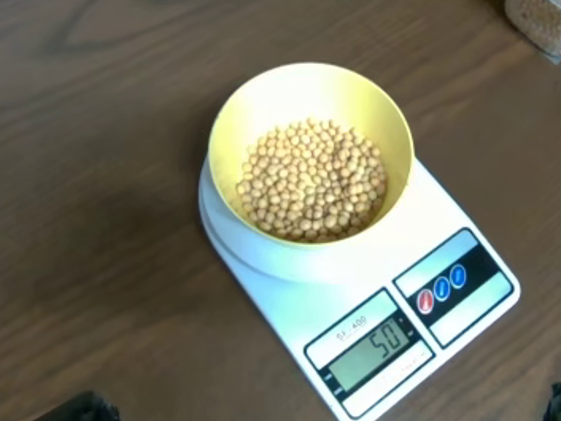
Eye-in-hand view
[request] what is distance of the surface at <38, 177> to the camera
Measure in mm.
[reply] Maybe 397 mm.
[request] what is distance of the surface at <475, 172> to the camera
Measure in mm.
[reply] Maybe 386 mm.
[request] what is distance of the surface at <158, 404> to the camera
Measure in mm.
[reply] Maybe 330 mm.
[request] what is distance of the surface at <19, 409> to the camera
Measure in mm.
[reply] Maybe 333 mm.
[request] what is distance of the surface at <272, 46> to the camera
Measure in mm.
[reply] Maybe 438 mm.
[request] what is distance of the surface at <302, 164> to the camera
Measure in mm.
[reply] Maybe 339 mm.
